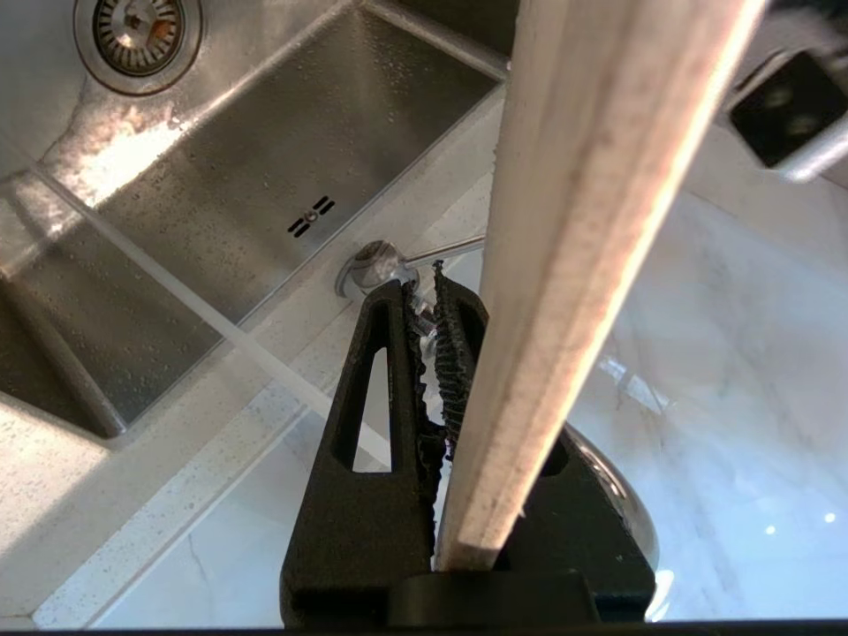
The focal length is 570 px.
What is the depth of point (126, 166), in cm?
52.2
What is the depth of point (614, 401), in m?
0.535
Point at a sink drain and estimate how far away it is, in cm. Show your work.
Pixel: (135, 34)
Endpoints: (78, 47), (197, 47)
Size in the image = 197 - 78 = 119 px
Physical size ~ 10.4 cm
Depth = focal length * physical size / size in the image = 570 * 10.4 / 119 = 49.8 cm
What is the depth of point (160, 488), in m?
0.523
